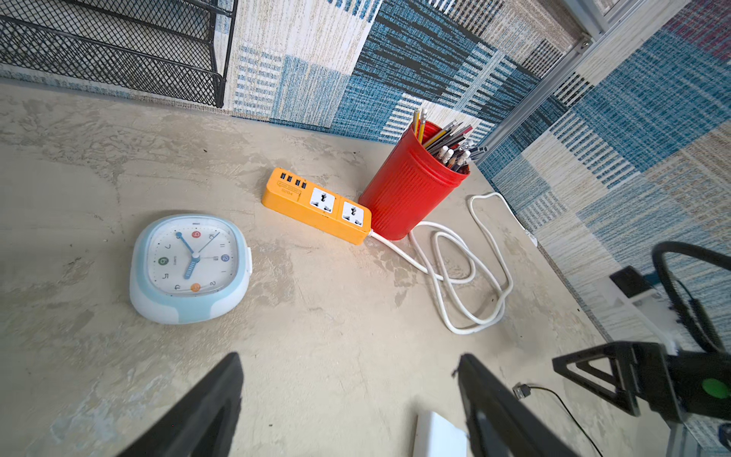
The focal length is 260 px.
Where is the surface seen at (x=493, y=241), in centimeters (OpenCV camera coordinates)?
(31.2, 4.1, 56.8)

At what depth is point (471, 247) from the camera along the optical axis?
0.525 m

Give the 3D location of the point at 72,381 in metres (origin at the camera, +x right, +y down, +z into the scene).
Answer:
(-0.204, 0.109, 0.186)

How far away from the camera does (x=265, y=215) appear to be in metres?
0.345

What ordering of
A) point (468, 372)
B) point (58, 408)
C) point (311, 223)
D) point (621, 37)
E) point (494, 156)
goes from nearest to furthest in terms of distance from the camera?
point (468, 372), point (58, 408), point (311, 223), point (621, 37), point (494, 156)

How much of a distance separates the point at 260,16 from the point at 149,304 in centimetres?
36.7

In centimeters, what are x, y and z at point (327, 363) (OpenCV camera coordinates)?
(-2.8, 14.2, 27.2)

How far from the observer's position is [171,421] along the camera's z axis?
0.214ft

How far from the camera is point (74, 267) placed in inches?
8.76

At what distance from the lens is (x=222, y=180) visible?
346 mm

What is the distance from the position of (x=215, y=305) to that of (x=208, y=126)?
0.925 feet

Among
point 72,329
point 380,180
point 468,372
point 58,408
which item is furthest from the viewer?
point 380,180

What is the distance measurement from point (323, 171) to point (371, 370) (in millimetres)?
299

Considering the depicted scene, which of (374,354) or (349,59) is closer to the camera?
(374,354)

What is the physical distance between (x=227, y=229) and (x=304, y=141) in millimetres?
257

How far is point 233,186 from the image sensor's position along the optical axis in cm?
34.9

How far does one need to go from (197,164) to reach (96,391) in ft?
0.799

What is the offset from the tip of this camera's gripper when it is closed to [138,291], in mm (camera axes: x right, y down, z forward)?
(-174, 3, 111)

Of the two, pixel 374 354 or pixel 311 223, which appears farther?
pixel 311 223

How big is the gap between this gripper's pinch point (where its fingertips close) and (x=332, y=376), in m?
0.201

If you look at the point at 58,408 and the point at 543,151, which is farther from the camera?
the point at 543,151

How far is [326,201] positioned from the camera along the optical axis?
0.371m

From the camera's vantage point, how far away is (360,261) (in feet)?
1.221

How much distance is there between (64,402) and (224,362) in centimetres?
19.7

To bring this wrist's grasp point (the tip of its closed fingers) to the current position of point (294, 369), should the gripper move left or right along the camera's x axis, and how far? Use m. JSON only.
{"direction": "left", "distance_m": 0.059}

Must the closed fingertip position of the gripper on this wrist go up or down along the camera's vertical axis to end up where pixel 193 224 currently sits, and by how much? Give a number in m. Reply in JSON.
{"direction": "up", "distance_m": 0.048}

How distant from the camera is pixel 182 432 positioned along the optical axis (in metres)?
0.063
